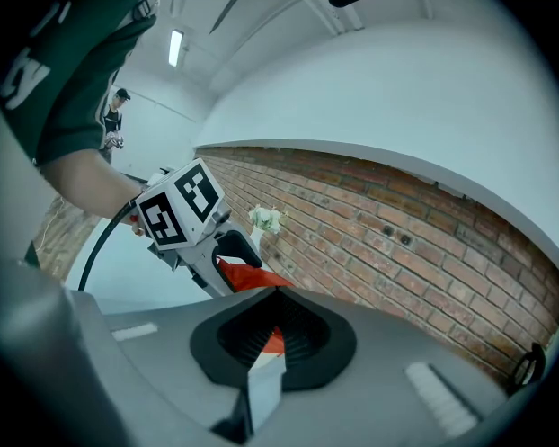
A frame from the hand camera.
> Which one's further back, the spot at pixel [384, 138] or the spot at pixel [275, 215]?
the spot at pixel [275, 215]
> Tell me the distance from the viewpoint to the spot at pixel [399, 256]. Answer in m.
about 0.379 m
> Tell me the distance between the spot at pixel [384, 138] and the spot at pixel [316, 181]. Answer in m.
about 0.356 m
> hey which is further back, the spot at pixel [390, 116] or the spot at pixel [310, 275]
the spot at pixel [310, 275]
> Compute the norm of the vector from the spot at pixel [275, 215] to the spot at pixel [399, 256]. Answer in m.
about 0.529 m
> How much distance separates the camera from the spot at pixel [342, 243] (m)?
about 0.524 m
